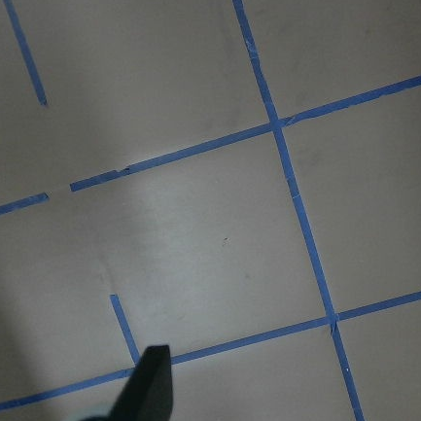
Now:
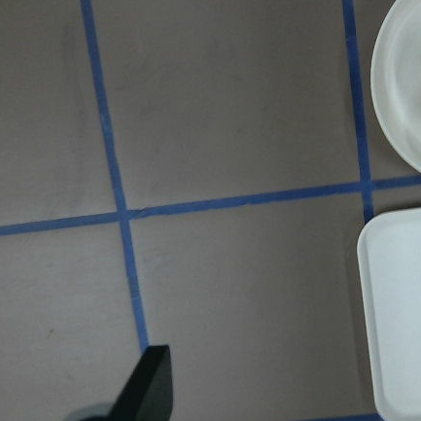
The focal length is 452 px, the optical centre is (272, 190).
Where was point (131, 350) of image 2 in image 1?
[297, 244]
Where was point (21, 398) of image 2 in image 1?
[206, 304]
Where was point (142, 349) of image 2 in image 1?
[307, 241]
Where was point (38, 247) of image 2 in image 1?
[206, 166]
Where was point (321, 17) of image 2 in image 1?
out of view
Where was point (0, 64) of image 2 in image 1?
[154, 11]
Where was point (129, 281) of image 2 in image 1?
[288, 182]
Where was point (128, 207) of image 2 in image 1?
[279, 117]
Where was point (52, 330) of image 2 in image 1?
[226, 238]
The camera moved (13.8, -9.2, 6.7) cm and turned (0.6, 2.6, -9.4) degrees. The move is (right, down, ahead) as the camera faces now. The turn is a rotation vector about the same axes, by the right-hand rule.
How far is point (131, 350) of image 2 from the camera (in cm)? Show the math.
Same point in image 1: (297, 244)
Lens distortion: small
With the camera's turn undone = (297, 244) rotated by (-0.6, -2.6, 9.4) degrees = (267, 250)
Parallax in x = 267 - 131 = 136 px
Pixels from centre = 267 - 272 = -5 px
Depth = (focal length * move right - pixels from centre * move ahead) / parallax = (452 * 13.8 - (-5) * 6.7) / 136 = (6237.6 - (-33.5)) / 136 = 6271.1 / 136 = 46.1 cm
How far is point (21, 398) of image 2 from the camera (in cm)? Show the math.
Same point in image 1: (206, 304)
Lens distortion: small
With the camera's turn undone = (206, 304) rotated by (-0.6, -2.6, 9.4) degrees = (166, 296)
Parallax in x = 166 - 21 = 145 px
Pixels from centre = 166 - 272 = -106 px
Depth = (focal length * move right - pixels from centre * move ahead) / parallax = (452 * 13.8 - (-106) * 6.7) / 145 = (6237.6 - (-710.2)) / 145 = 6947.8 / 145 = 47.9 cm
